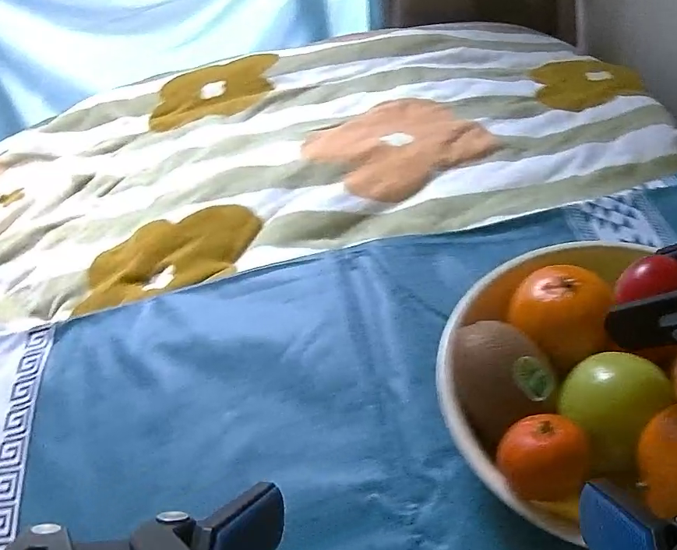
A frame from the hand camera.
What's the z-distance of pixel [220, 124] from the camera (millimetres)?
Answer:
1030mm
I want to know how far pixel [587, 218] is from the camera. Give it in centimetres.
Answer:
39.8cm
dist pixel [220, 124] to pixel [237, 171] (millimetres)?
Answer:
220mm
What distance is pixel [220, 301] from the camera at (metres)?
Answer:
0.391m
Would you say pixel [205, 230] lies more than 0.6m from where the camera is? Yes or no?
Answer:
yes
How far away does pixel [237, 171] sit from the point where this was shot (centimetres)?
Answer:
86.0cm
